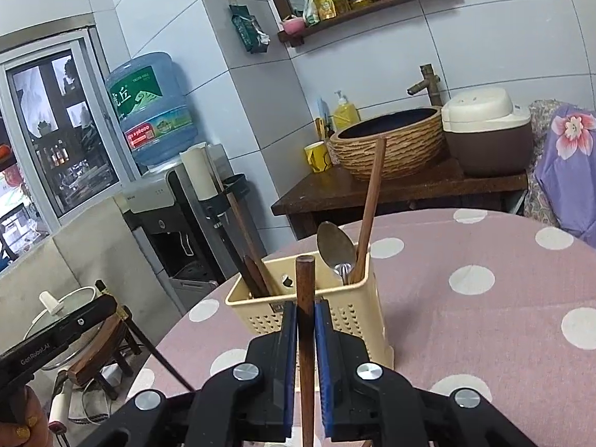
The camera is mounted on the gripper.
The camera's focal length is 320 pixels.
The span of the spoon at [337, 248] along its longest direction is 5.3 centimeters.
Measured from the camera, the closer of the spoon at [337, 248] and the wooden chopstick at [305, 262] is the wooden chopstick.
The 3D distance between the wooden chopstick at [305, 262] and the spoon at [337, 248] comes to 19.3 centimeters.
